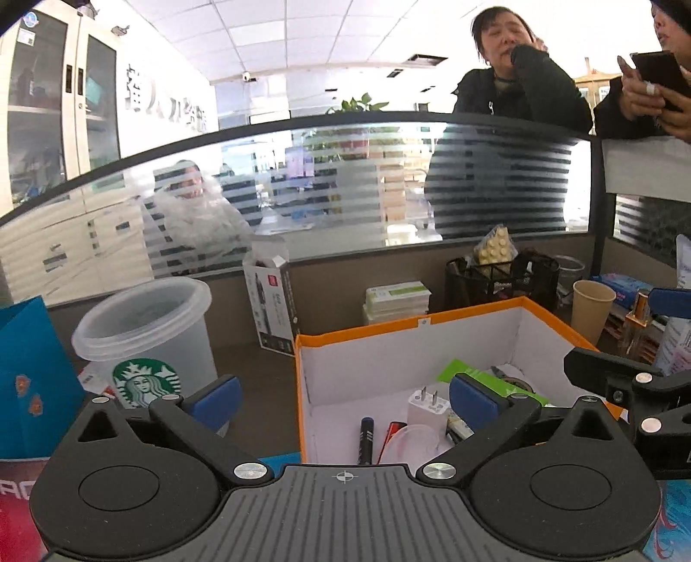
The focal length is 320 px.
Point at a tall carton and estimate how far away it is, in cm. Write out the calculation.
Location: (271, 303)
Edges: (263, 240), (277, 351)
Size in the image = sqrt((277 - 263)^2 + (351 - 240)^2) = 112 px
True size ≈ 17.4 cm
Depth = focal length * true size / size in the image = 320 * 17.4 / 112 = 49.7 cm
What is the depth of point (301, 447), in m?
0.20
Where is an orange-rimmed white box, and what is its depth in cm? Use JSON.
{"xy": [414, 323], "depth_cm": 35.3}
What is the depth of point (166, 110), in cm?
223.2
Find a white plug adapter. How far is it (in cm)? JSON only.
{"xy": [425, 406], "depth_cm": 29.0}
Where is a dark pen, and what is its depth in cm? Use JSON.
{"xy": [366, 439], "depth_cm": 31.3}
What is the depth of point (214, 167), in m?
0.43
